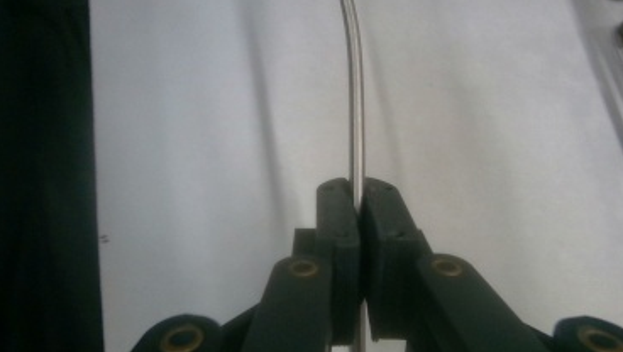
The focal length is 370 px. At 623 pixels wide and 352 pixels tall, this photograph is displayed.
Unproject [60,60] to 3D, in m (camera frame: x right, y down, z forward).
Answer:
(-0.132, -0.061, 0.197)

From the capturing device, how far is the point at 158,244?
13.5 cm

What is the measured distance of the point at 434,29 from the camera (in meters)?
0.18

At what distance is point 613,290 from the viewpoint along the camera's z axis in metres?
0.16

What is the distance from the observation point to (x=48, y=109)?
18.1cm

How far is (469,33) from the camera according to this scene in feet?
0.60

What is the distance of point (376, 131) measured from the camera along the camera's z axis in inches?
6.32

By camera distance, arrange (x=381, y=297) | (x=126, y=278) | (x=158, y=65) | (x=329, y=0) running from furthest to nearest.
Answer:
(x=329, y=0), (x=158, y=65), (x=126, y=278), (x=381, y=297)

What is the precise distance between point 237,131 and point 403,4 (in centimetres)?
10.5

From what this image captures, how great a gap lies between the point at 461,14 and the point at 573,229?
0.384ft

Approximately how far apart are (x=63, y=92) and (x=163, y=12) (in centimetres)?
7.3

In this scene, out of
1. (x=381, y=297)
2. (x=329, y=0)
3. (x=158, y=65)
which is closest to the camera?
(x=381, y=297)

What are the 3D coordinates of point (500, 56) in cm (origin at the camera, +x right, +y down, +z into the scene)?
(9.5, -6.0, 18.2)

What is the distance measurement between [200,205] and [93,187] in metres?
0.04

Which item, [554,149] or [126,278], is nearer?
[126,278]

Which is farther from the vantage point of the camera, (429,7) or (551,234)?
(429,7)

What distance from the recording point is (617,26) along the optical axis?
20.0 centimetres

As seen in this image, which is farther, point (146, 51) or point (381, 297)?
point (146, 51)

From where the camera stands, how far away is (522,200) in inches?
6.42

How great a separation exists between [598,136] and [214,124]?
0.606ft

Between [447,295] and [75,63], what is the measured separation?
21.3 cm

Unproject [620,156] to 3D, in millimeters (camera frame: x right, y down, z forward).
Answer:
(154, -10, 178)

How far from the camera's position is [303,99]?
0.16 metres
